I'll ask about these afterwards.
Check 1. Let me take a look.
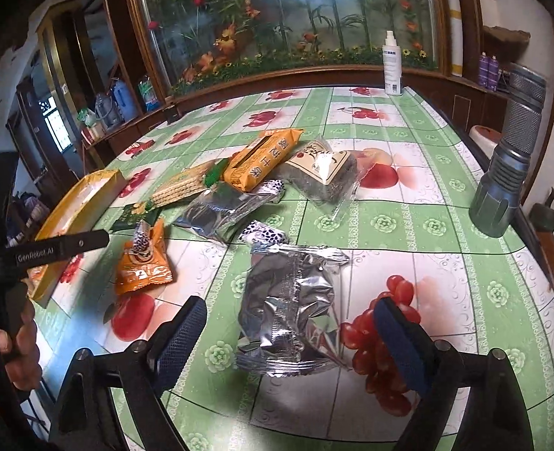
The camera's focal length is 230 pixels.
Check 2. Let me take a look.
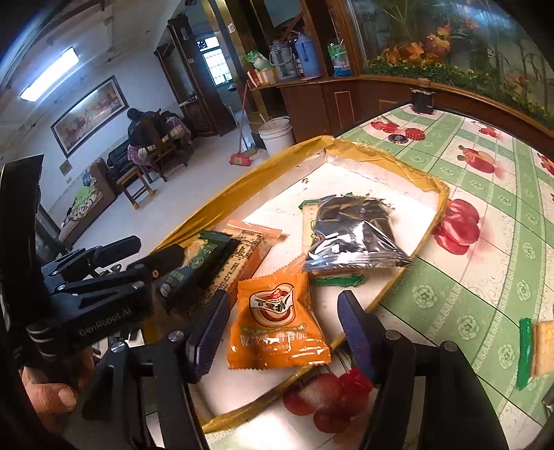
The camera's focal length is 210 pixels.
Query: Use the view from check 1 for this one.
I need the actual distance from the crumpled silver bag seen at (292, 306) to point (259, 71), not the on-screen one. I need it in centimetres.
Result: 140.3
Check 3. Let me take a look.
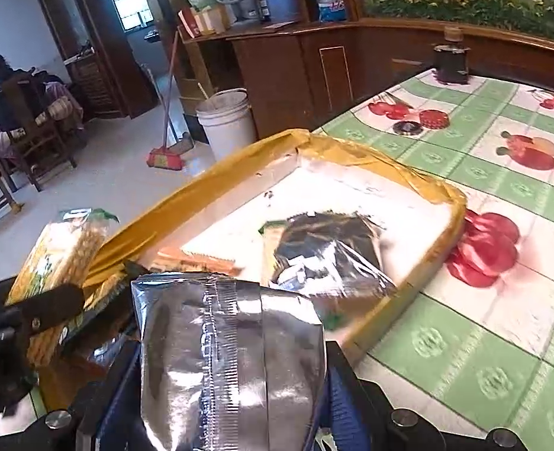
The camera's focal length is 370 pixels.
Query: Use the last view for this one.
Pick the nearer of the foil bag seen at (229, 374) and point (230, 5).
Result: foil bag seen at (229, 374)
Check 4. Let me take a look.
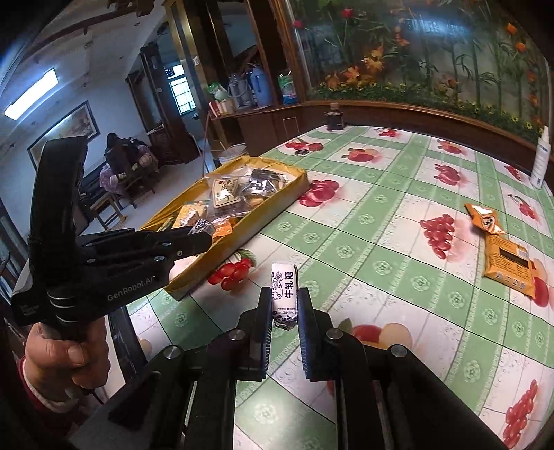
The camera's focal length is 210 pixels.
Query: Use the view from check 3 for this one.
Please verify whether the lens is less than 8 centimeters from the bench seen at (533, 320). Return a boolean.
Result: False
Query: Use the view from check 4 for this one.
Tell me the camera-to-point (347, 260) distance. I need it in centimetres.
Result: 24.3
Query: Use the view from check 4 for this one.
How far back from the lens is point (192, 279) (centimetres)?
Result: 25.5
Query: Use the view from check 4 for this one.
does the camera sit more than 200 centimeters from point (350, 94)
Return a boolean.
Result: False
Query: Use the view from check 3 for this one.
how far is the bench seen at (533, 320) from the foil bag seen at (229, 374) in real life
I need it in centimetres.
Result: 20.2
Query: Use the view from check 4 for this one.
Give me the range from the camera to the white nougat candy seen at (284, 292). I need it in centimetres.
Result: 11.5
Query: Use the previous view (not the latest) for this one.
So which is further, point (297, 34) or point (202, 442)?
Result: point (297, 34)
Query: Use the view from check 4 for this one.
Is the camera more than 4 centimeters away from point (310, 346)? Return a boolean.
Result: True
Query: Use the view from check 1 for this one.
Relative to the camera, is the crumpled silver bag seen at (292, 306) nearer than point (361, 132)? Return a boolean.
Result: True
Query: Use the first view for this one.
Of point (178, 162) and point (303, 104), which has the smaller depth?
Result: point (178, 162)
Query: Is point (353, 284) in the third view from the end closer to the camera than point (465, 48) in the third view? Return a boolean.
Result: True
